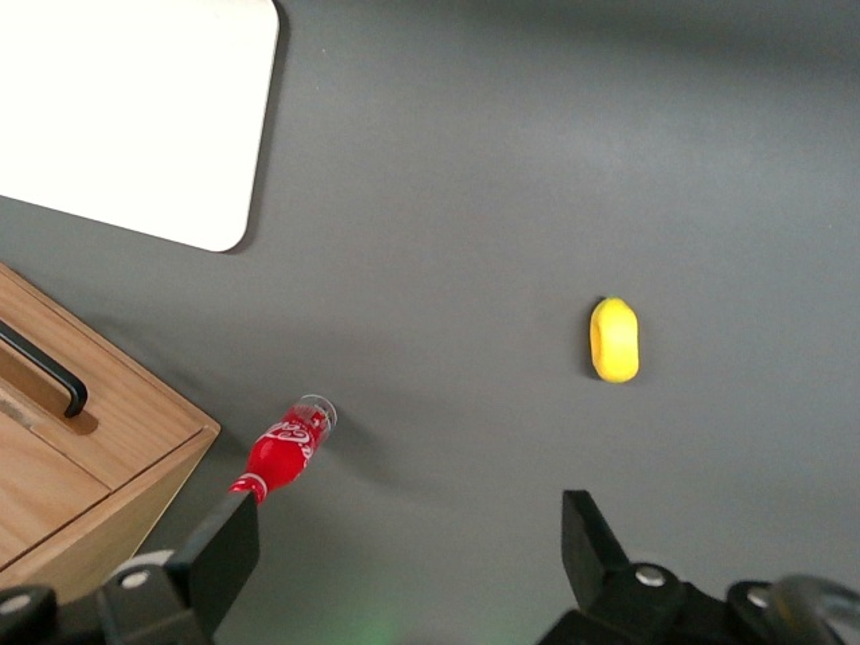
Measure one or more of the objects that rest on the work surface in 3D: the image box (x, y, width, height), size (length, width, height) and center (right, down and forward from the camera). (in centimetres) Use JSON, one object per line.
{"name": "yellow oval object", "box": [590, 297, 50, 86], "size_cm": [8.0, 4.0, 5.6], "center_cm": [18.0, 1.4, 51.6]}

